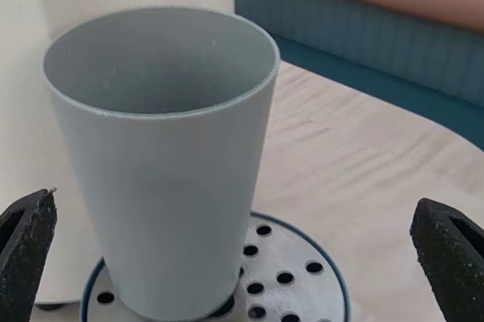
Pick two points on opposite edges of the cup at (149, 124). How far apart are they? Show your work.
True size: about 12.2 cm
Endpoints: (116, 294), (172, 7)
Apparent size = sqrt((172 - 116)^2 + (294 - 7)^2) = 292 px
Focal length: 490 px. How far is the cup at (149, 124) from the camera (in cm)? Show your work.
Distance = focal length * true size / apparent size = 490 * 12.2 / 292 = 20.5 cm
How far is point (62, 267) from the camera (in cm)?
25.6
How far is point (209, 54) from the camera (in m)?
0.18
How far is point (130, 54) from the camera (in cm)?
18.7
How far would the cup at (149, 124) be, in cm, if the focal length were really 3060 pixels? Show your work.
Distance = focal length * true size / apparent size = 3060 * 12.2 / 292 = 127.8 cm
